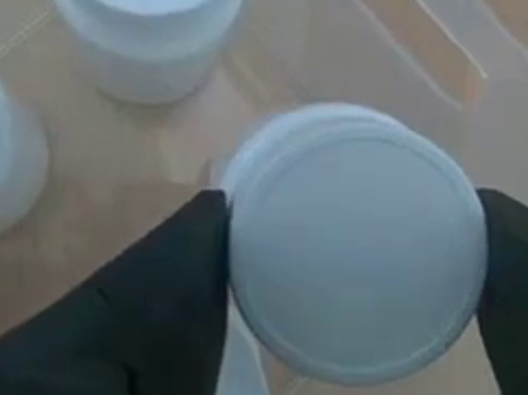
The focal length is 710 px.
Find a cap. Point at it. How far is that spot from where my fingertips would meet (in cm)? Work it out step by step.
Where the fingertips would meet: pixel (339, 243), depth ≈ 10.9 cm
Cap: pixel (354, 243), depth ≈ 9.5 cm
Forward = object depth - fingertip depth = 9.5 - 10.9 = -1.4 cm
Right of the fingertips ≈ 0.1 cm
Down from the fingertips ≈ -0.2 cm
Total distance = √(forward² + right² + down²) = √((-1.4)² + 0.1² + (-0.2)²) = 1.4 cm
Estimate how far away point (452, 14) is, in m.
0.210
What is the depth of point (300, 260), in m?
0.095
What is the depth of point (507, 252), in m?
0.089
